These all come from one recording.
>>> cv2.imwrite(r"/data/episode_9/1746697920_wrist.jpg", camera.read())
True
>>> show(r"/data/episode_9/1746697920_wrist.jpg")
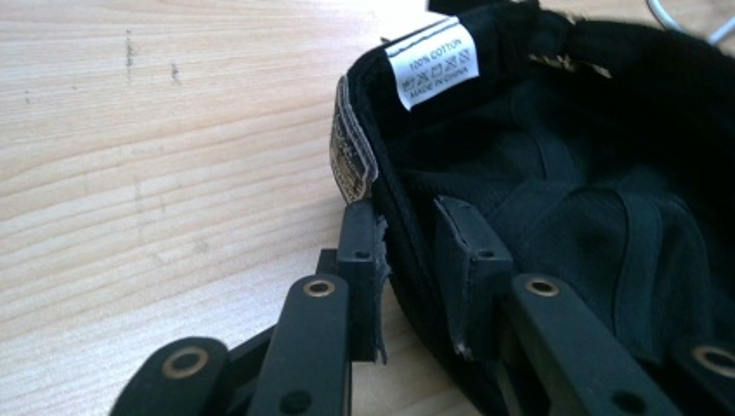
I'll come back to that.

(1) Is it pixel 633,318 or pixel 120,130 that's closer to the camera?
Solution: pixel 633,318
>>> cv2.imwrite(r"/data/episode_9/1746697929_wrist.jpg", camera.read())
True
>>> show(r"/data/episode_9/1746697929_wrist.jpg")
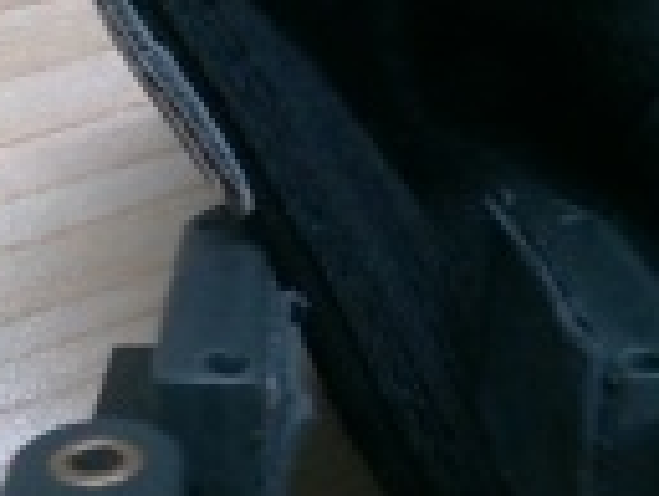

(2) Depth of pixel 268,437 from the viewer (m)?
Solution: 0.076
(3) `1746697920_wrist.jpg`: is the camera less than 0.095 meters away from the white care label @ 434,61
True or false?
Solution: false
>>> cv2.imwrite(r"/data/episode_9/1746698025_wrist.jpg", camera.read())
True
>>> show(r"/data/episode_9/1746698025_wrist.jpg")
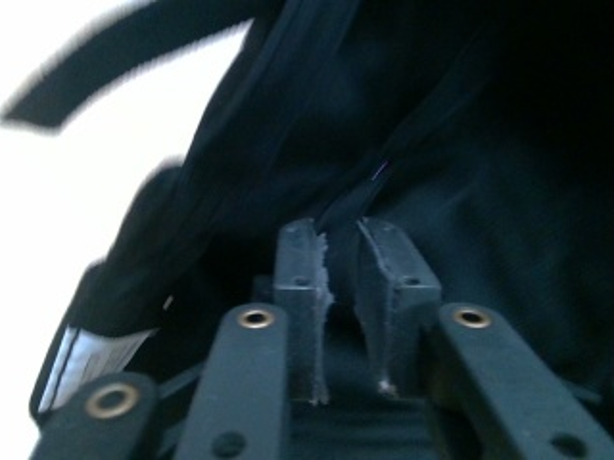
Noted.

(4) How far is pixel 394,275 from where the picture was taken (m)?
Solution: 0.077
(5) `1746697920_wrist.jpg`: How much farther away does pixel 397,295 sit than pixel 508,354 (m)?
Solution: 0.043
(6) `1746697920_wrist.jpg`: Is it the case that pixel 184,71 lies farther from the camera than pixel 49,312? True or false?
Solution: true
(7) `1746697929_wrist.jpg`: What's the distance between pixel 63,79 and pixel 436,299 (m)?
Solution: 0.067
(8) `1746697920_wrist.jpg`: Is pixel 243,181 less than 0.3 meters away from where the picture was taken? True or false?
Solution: true
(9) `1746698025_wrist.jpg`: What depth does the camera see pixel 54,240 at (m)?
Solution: 0.166
